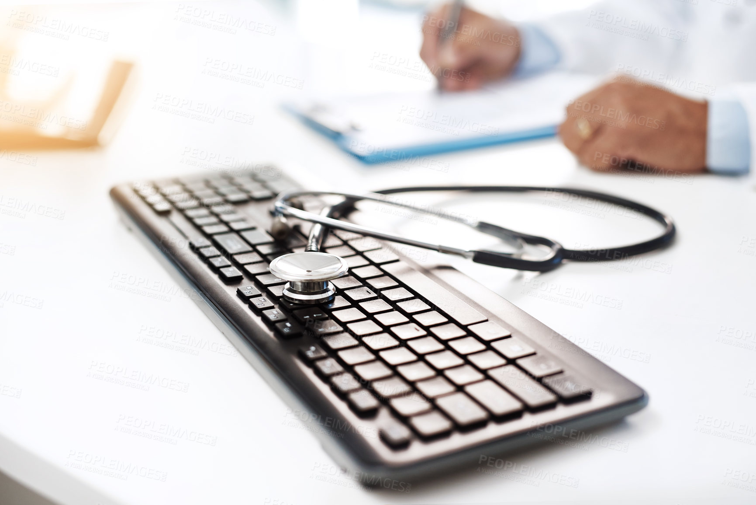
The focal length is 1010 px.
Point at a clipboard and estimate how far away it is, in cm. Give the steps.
Position in the image: (442, 117)
Endpoints: (288, 110), (594, 85)
Size in pixels = √((594 - 288)² + (110 - 85)²) = 307 px
Physical size ≈ 32.1 cm
Depth = focal length · physical size / size in pixels = 1010 · 32.1 / 307 = 105.6 cm
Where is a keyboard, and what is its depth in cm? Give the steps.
Position in the image: (371, 336)
Endpoints: (110, 192), (624, 416)
Size in pixels = √((624 - 110)² + (416 - 192)²) = 561 px
Physical size ≈ 30.8 cm
Depth = focal length · physical size / size in pixels = 1010 · 30.8 / 561 = 55.5 cm
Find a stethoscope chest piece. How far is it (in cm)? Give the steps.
Position in the image: (308, 276)
Endpoints: (270, 273), (344, 274)
Size in pixels = √((344 - 270)² + (274 - 273)²) = 74 px
Physical size ≈ 4.3 cm
Depth = focal length · physical size / size in pixels = 1010 · 4.3 / 74 = 58.7 cm
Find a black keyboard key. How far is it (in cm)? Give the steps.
Position in the image: (434, 294)
Endpoints: (387, 264), (481, 322)
Size in pixels = √((481 - 387)² + (322 - 264)²) = 110 px
Physical size ≈ 6.7 cm
Depth = focal length · physical size / size in pixels = 1010 · 6.7 / 110 = 61.5 cm
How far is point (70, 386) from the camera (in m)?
0.557
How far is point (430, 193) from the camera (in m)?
0.859
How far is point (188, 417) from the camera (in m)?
0.534
